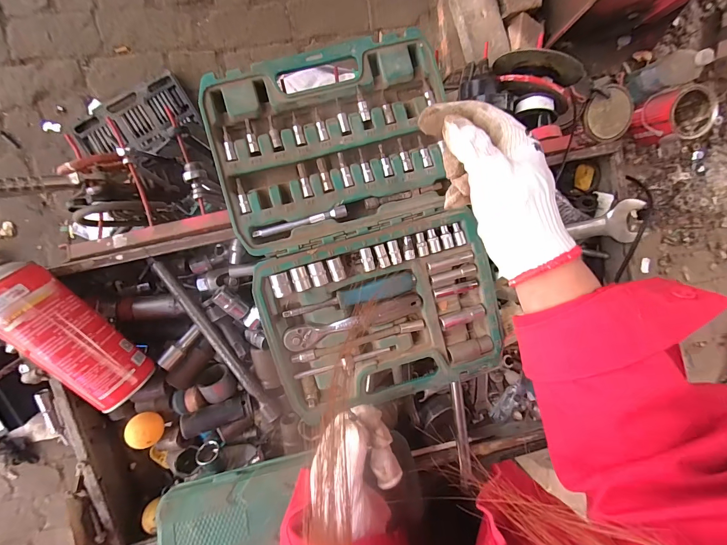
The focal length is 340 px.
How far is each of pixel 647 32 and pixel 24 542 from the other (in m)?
2.431

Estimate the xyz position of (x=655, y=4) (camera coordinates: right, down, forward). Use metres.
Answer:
(0.731, -0.673, 0.858)

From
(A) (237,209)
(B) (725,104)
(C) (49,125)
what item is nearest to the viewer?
(A) (237,209)

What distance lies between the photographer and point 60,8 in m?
0.946

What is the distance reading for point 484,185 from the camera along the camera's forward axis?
250mm

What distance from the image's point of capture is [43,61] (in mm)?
960

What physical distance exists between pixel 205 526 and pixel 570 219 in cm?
55.8

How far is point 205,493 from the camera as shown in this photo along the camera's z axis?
1.242ft

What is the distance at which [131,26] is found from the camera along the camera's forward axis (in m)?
0.975

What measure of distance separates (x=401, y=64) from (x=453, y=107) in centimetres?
13.3

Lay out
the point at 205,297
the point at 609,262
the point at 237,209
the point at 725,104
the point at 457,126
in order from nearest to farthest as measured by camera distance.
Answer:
the point at 457,126, the point at 237,209, the point at 205,297, the point at 609,262, the point at 725,104

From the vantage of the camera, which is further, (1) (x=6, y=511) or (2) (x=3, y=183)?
(1) (x=6, y=511)

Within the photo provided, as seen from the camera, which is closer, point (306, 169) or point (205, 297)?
point (306, 169)

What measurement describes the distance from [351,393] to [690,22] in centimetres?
146.6

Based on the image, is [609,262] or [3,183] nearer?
[3,183]

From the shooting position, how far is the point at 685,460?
21.9cm

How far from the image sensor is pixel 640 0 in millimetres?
868

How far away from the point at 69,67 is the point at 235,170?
41.06 inches

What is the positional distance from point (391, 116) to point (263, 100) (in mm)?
135

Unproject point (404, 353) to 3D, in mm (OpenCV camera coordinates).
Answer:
(46, 92, 389)

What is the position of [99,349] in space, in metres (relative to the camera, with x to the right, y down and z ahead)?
(-0.269, 0.078, 0.347)

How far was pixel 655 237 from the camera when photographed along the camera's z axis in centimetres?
115.1

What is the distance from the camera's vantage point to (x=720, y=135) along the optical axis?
1.093 m
